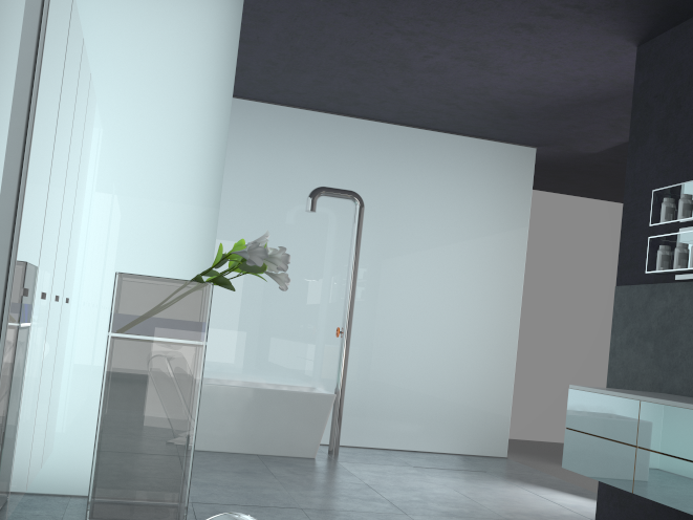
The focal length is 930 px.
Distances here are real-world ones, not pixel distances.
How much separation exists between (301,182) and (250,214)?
69 centimetres

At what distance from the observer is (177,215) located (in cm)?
653

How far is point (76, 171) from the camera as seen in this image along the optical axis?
5.10 metres

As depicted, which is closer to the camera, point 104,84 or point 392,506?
point 104,84

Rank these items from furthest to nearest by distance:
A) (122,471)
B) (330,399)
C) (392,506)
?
(330,399)
(392,506)
(122,471)

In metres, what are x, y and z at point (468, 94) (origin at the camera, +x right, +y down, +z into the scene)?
(1.22, -1.66, 9.34)

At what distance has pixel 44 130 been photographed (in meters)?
3.56

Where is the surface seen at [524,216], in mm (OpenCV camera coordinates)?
(2163, -528, 11195)

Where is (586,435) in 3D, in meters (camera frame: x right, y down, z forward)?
(1.53, 1.12, 5.82)

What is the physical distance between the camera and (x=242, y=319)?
1041 cm

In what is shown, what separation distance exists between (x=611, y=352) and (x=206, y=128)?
3490mm

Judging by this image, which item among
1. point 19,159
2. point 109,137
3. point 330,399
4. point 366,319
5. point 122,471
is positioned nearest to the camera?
point 19,159

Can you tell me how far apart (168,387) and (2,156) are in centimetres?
316

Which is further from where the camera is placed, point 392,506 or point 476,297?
point 476,297

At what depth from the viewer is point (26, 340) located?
378 centimetres

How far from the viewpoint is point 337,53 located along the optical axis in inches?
335

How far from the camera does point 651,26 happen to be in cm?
689

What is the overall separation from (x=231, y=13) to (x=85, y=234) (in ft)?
6.11

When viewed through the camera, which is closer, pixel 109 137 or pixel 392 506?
pixel 109 137

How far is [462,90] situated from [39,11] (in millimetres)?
6374

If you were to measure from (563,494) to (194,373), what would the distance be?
4315 mm

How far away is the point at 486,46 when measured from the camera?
25.6ft

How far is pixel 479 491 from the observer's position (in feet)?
26.9
